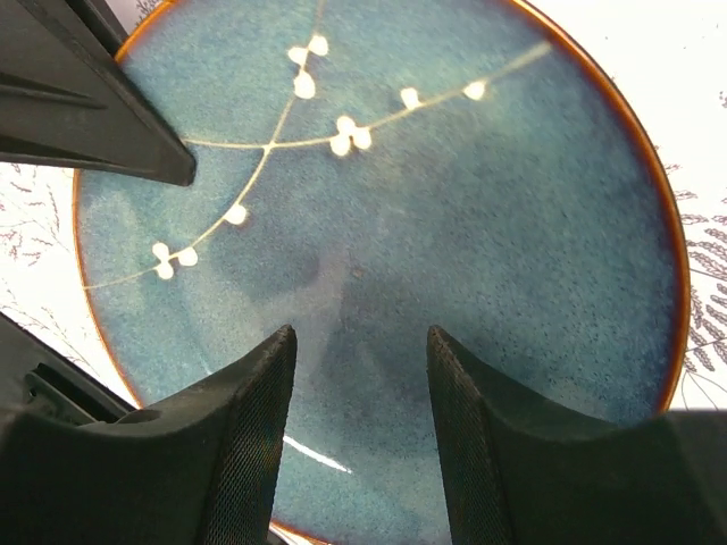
Guess how far the surface at <335, 284> is from the lens. Answer in a sentence. From the look of it, the surface at <335, 284> is 17.2 cm from the camera.
What's the distance between the surface at <417, 48> and the surface at <604, 345>? Answer in a sentence. The surface at <417, 48> and the surface at <604, 345> are 11.1 cm apart.
Compute the depth of the surface at <493, 229> in camera coordinates. Answer in a sentence. Looking through the camera, the surface at <493, 229> is about 14.7 cm away.
I need to know which of the surface at <400, 527> and the surface at <604, 345> is farther from the camera. Answer in a sentence. In terms of distance to the camera, between the surface at <400, 527> and the surface at <604, 345> the larger belongs to the surface at <400, 527>.
Say whether the surface at <73, 257> is located less than 10 cm from the camera that shot this. Reply YES or NO. NO
Range to the surface at <417, 48>? Answer in a sentence. The camera depth at the surface at <417, 48> is 14.0 cm.
